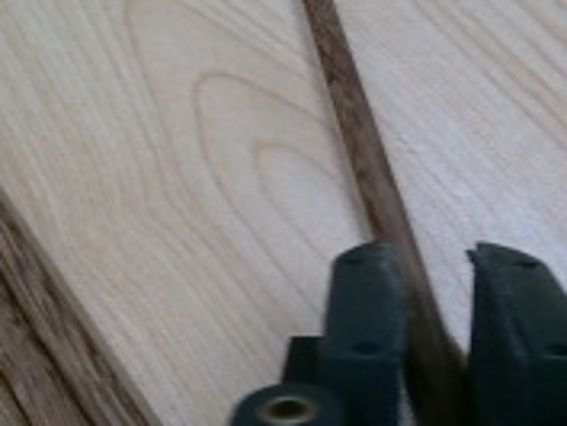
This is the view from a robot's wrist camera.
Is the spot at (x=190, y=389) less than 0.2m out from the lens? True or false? True
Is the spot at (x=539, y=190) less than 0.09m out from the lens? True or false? False
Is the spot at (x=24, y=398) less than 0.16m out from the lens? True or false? True
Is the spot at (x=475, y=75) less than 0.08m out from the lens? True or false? False
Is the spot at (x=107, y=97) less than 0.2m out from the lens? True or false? True
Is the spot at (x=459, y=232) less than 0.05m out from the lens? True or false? False
